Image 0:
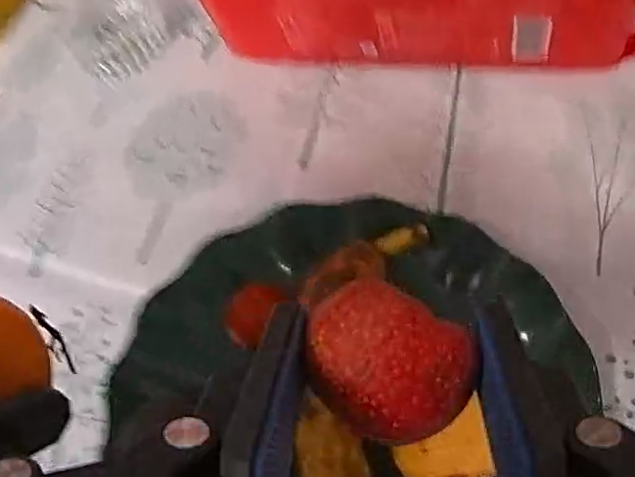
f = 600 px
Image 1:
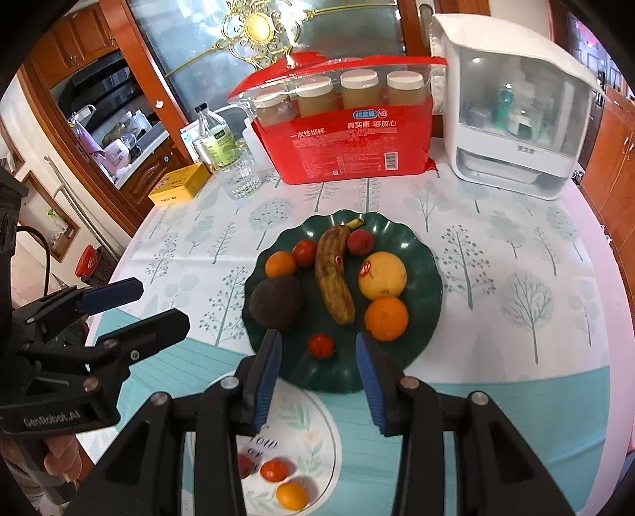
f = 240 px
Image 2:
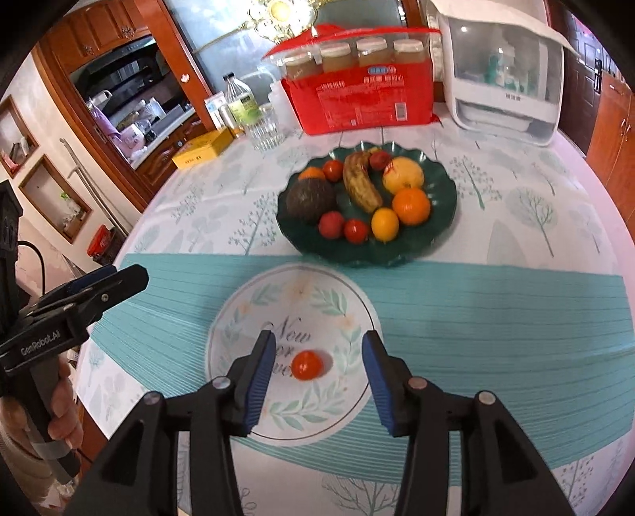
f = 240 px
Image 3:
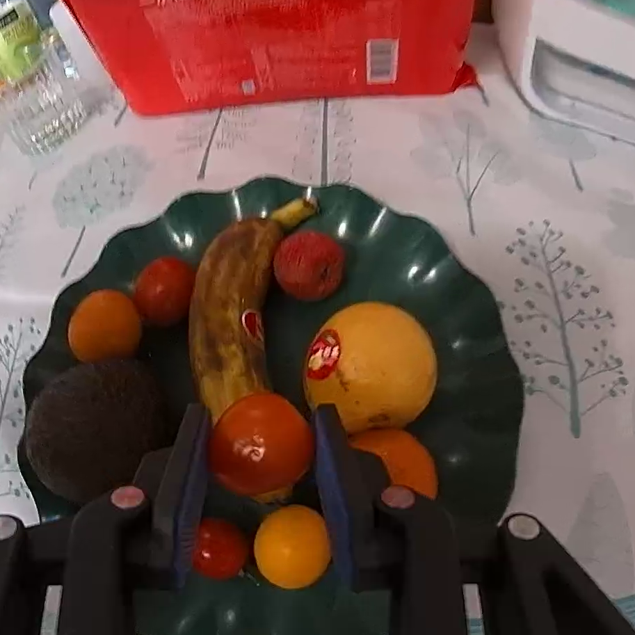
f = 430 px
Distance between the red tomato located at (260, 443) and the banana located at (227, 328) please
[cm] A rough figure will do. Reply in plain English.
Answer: Somewhere around 8 cm.
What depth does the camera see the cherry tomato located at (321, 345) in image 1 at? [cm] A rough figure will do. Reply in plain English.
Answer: 25 cm, roughly.
